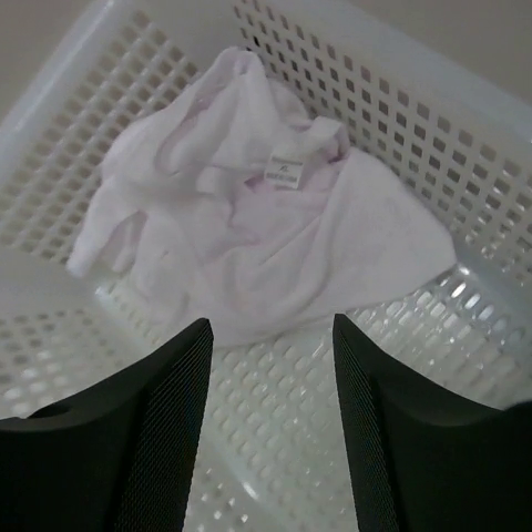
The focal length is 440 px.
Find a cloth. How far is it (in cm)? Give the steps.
Pixel: (221, 244)
Endpoints: (162, 330), (347, 135)
Size in the image = sqrt((347 - 162)^2 + (330 - 135)^2) = 269 px
Physical size ≈ 17.5 cm
Distance = focal length * physical size / size in the image = 440 * 17.5 / 269 = 28.6 cm
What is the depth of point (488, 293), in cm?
22.9
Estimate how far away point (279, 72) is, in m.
0.247
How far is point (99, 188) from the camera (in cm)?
28.2
